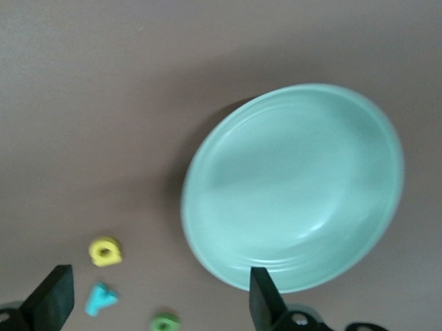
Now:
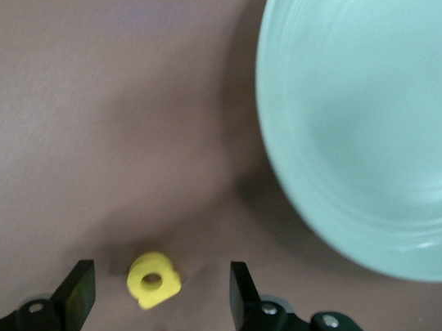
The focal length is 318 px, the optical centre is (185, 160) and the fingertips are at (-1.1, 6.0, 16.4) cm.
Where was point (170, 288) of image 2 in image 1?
[115, 259]
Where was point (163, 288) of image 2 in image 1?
[111, 258]
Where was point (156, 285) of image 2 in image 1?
[107, 255]
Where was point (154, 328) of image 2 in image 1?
[97, 277]
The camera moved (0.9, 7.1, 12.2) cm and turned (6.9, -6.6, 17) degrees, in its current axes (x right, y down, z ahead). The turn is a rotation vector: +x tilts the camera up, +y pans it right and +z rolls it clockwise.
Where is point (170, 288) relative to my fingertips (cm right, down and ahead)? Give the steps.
Match in image 1: (115, 259)
Lens distortion: small
Without the rotation = (115, 259) rotated by (-6.9, 6.6, -17) degrees = (188, 312)
Shift in y = 312 - 288 = 24 px
Pixels from centre = 312 - 160 = 152 px
Depth = (focal length * move down - pixels from centre * move ahead) / shift = (318 * 7.1 - 152 * 12.2) / 24 = (2257.8 - 1854.4) / 24 = 403.4 / 24 = 16.8 cm
Right of the camera = (x - centre x) * depth / focal length = (170 - 185) * 16.8 / 318 = -0.8 cm
Down from the camera = (y - centre y) * depth / focal length = (288 - 160) * 16.8 / 318 = 6.8 cm
Offset = (right, down, depth) - fingertips = (-0.8, 6.8, 16.8) - (-1.1, 6.0, 16.4) = (0.3, 0.8, 0.4) cm
Would closing now pinch that exact spot? maybe
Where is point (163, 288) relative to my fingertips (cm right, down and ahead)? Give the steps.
Match in image 1: (111, 258)
Lens distortion: small
Without the rotation = (111, 258) rotated by (-6.9, 6.6, -17) degrees = (184, 312)
Shift in y = 312 - 288 = 24 px
Pixels from centre = 312 - 160 = 152 px
Depth = (focal length * move down - pixels from centre * move ahead) / shift = (318 * 7.1 - 152 * 12.2) / 24 = (2257.8 - 1854.4) / 24 = 403.4 / 24 = 16.8 cm
Right of the camera = (x - centre x) * depth / focal length = (163 - 185) * 16.8 / 318 = -1.2 cm
Down from the camera = (y - centre y) * depth / focal length = (288 - 160) * 16.8 / 318 = 6.8 cm
Offset = (right, down, depth) - fingertips = (-1.2, 6.8, 16.8) - (-1.1, 6.0, 16.4) = (-0.1, 0.8, 0.4) cm
Would closing now pinch that exact spot? maybe
